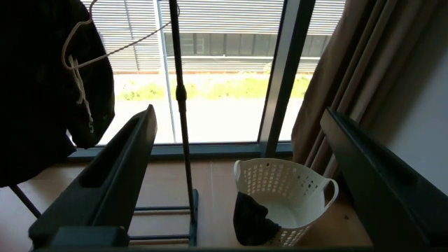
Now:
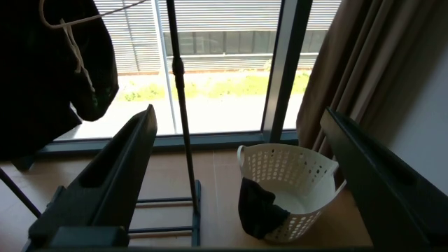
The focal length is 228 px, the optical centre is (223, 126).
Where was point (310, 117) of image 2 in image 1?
[306, 126]
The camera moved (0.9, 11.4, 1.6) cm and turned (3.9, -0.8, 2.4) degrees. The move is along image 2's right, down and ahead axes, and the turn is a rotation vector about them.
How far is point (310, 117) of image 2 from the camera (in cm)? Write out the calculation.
In image 1: (306, 126)
Lens distortion: small
Corrected for the turn = (306, 126) rotated by (-3.9, 0.8, -2.4) degrees = (310, 138)
Shift in y = 138 - 117 = 21 px
Pixels from centre = 138 - 126 = 12 px
Depth = (focal length × move down - pixels from centre × move ahead) / shift = (228 × 11.4 - 12 × 1.6) / 21 = (2599.2 - 19.2) / 21 = 2580 / 21 = 122.9 cm
